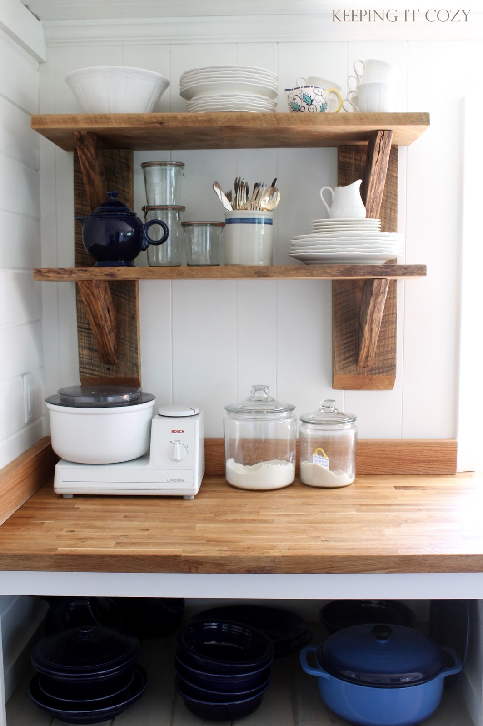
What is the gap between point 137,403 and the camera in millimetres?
1778

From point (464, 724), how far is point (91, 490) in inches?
42.1

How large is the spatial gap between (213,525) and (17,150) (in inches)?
42.8

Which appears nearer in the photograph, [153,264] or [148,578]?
[148,578]

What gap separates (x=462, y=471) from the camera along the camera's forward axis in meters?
2.01

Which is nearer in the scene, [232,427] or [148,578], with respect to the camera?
[148,578]

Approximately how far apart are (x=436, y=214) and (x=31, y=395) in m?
1.25

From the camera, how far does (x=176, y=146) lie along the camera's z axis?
188 centimetres

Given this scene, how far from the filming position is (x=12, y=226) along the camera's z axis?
176cm

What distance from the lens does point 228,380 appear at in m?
2.00

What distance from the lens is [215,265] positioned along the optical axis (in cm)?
184

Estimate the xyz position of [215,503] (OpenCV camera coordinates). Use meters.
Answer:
(-0.07, 0.36, 1.74)

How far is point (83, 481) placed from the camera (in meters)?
1.77

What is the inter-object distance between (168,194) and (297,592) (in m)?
1.05

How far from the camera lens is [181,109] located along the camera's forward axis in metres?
1.91

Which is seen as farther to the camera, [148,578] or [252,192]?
[252,192]

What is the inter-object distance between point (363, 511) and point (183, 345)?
27.6 inches

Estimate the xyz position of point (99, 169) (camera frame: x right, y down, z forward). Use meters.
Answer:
(-0.38, -0.51, 1.81)

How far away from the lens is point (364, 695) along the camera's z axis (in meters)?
1.55

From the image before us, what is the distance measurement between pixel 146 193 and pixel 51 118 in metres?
0.30

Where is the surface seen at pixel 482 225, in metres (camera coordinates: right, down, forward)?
(0.69, -0.39, 1.95)
